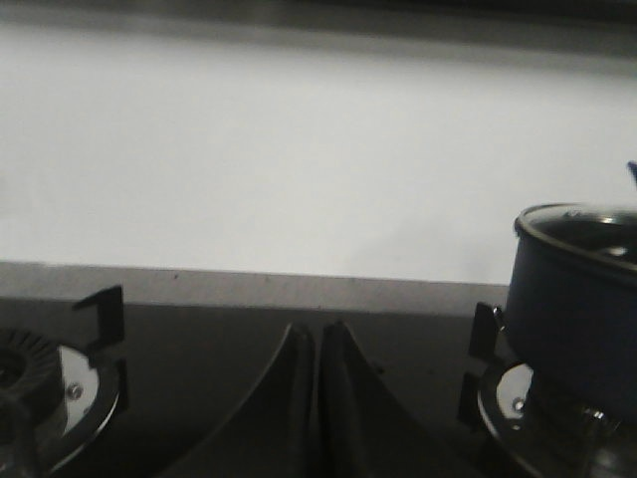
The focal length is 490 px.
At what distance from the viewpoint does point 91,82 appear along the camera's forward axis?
1.644 ft

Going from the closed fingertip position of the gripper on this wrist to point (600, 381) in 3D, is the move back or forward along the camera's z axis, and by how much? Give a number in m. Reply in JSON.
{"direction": "forward", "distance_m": 0.150}

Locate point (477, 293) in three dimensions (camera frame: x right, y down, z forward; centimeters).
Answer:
(18.4, 8.6, 57.2)

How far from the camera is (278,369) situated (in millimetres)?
88

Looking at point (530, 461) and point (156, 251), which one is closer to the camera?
point (530, 461)

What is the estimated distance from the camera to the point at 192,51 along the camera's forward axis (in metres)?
0.50

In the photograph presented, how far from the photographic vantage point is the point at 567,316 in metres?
0.28

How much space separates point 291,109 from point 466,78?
0.19m

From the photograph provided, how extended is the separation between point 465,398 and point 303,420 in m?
0.34

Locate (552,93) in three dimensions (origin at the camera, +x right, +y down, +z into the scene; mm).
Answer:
(256, -138, 542)

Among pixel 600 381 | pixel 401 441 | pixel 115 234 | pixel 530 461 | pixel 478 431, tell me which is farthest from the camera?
pixel 115 234

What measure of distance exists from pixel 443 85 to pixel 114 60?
1.118 feet

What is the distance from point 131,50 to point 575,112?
47.7 centimetres

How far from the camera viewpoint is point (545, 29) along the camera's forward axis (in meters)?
0.52

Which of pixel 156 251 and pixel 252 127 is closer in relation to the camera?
pixel 252 127

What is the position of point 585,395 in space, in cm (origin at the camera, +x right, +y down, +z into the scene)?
(14.7, 9.7, 27.4)

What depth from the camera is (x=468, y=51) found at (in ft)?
1.72

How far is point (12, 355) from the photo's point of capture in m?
0.34

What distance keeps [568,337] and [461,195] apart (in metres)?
0.30

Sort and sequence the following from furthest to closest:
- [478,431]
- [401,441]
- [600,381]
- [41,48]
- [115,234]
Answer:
[115,234]
[41,48]
[478,431]
[600,381]
[401,441]

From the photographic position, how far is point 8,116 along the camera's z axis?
505mm

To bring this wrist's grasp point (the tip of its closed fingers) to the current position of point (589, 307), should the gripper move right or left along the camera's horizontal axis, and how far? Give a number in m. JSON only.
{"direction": "right", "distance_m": 0.145}

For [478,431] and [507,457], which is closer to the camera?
[507,457]

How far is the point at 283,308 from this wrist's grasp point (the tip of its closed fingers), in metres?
0.39

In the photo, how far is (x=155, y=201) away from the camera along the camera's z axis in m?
0.54

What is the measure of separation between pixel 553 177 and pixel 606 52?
0.14m

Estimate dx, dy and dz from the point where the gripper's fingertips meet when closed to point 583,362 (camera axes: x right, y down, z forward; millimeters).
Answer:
(146, 46, 156)
